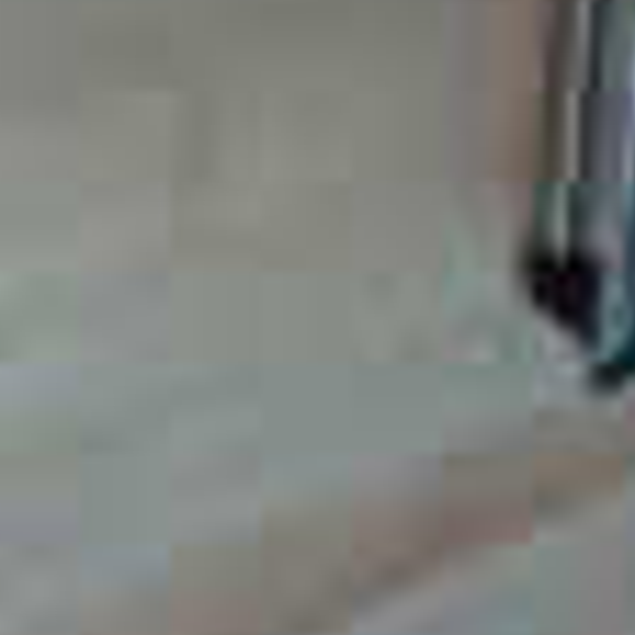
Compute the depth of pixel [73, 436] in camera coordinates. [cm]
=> 37.4 cm
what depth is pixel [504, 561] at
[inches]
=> 19.1 in
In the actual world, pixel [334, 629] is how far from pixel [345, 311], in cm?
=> 8.4 cm
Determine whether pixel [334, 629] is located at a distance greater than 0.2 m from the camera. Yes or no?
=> yes
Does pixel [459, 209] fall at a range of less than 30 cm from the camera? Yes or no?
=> no
